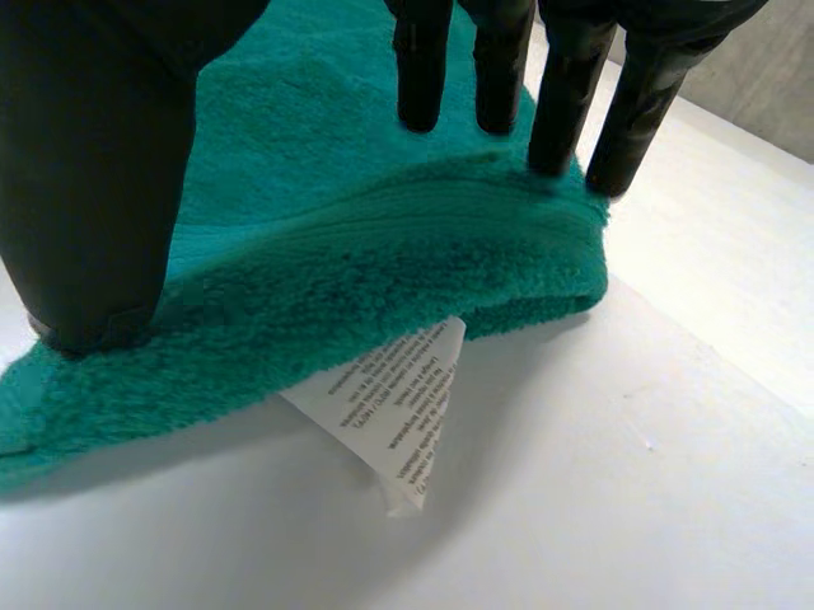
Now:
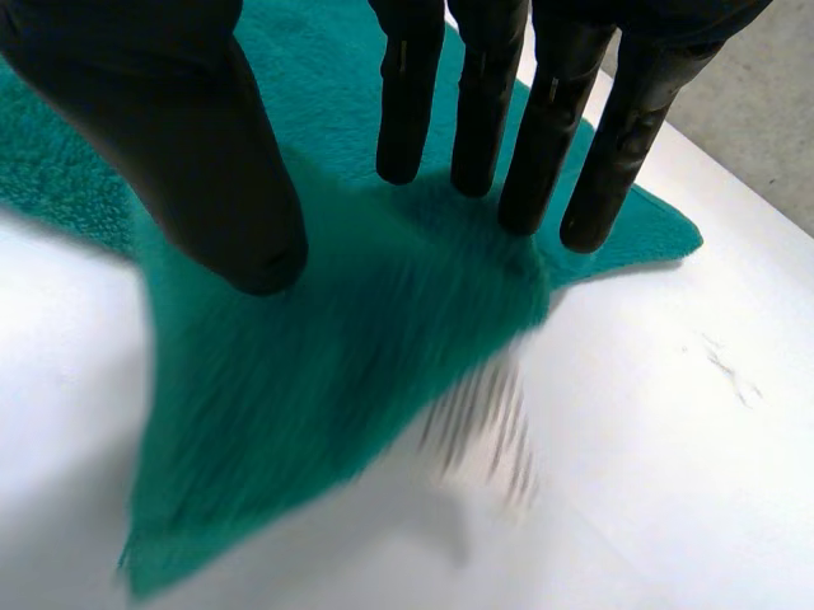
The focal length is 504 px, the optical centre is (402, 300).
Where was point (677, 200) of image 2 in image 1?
out of view
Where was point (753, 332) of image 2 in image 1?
out of view
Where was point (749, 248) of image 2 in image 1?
out of view
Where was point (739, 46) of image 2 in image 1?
out of view
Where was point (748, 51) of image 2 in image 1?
out of view
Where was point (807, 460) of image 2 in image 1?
out of view
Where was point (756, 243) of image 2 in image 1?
out of view
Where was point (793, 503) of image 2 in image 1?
out of view
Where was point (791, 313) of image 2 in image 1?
out of view
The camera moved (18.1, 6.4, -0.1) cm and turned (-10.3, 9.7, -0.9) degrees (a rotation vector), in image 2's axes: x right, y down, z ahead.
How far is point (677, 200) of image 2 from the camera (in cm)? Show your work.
In image 1: out of view, so can't triangulate
Estimated depth ≈ 41.8 cm
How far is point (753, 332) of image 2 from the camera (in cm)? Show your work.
In image 1: out of view, so can't triangulate
Estimated depth ≈ 32.3 cm
